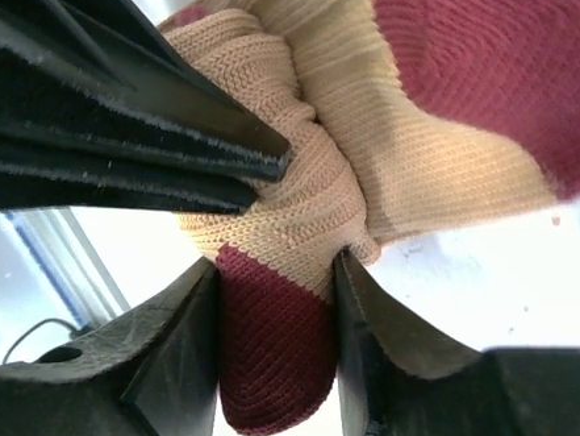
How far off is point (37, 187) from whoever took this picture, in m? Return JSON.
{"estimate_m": 0.08}
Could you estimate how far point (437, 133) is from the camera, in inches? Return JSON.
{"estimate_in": 4}
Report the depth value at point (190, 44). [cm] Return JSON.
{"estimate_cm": 11}
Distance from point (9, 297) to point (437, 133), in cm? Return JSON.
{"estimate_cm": 44}
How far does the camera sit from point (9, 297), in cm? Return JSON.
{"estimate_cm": 45}
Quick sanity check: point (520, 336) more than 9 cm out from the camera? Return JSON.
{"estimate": true}
